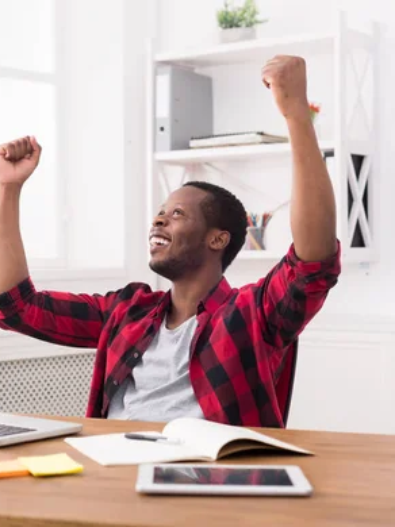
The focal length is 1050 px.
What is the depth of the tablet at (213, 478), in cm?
144.0
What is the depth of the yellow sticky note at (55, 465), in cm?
157.0
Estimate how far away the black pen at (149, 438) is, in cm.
178.5
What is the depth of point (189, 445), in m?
1.673
